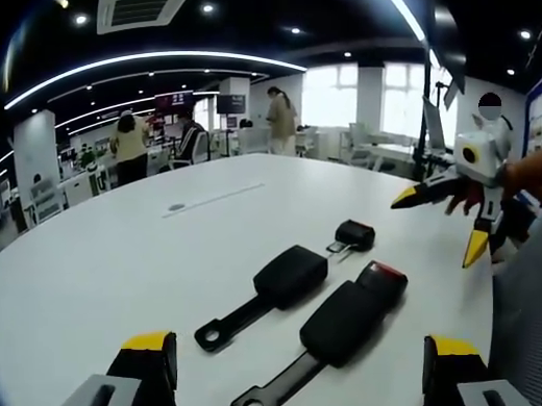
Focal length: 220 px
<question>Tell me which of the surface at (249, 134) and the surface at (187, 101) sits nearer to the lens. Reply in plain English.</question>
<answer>The surface at (249, 134) is nearer.</answer>
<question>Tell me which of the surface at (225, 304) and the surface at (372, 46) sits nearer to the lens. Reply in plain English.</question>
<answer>The surface at (225, 304) is nearer.</answer>
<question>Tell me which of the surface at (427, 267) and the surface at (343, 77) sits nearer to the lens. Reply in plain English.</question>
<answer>The surface at (427, 267) is nearer.</answer>
